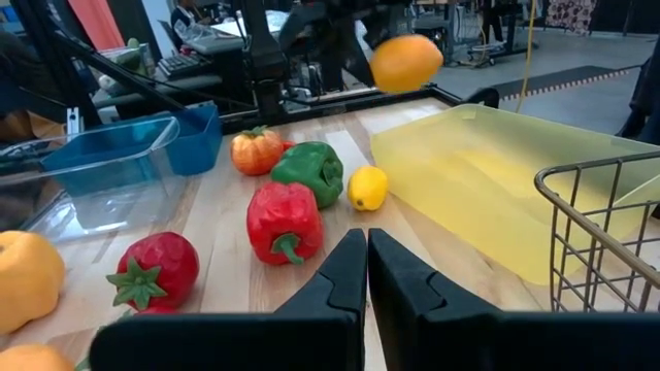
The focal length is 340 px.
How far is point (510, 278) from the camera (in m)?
0.29
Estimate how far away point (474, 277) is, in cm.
29.3
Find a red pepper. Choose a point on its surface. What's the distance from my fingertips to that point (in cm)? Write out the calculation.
Where the fingertips would meet: at (367, 245), depth ≈ 10.9 cm
Red pepper: at (285, 223), depth ≈ 30.2 cm
Ahead = object depth - fingertip depth = 30.2 - 10.9 = 19.3 cm
Right of the fingertips ≈ -5.6 cm
Down from the fingertips ≈ 1.3 cm
Total distance = √(ahead² + right² + down²) = √(19.3² + (-5.6)² + 1.3²) = 20.1 cm
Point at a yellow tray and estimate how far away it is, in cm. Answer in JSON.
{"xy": [461, 159], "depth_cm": 48.2}
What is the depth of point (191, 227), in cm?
42.4
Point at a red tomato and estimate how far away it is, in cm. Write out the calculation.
Location: (155, 278)
Edge pixels: (150, 236), (156, 306)
Span in the image = √((156 - 150)² + (306 - 236)²) = 70 px
Physical span ≈ 6.0 cm
Distance from the camera = focal length × physical span / span in the image = 340 × 6.0 / 70 = 29.1 cm
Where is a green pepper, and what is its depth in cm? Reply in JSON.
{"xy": [310, 166], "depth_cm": 38.3}
